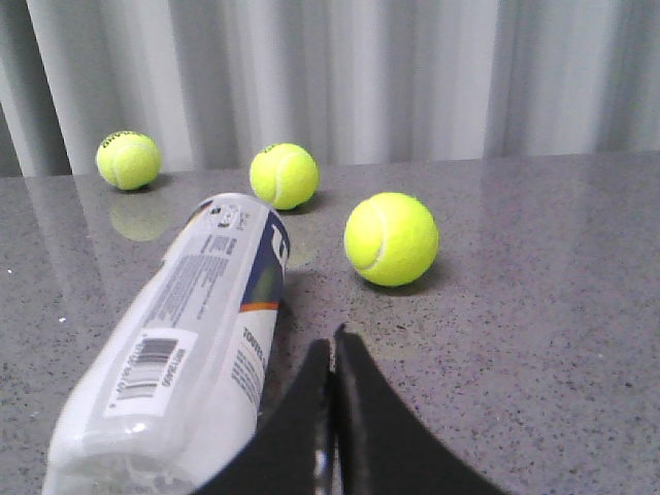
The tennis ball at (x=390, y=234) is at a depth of 33.3cm.
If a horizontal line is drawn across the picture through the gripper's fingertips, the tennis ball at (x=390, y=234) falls above it.
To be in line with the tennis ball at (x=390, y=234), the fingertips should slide 3.7cm right.
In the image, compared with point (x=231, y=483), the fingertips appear higher.
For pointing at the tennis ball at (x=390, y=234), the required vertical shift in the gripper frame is down.
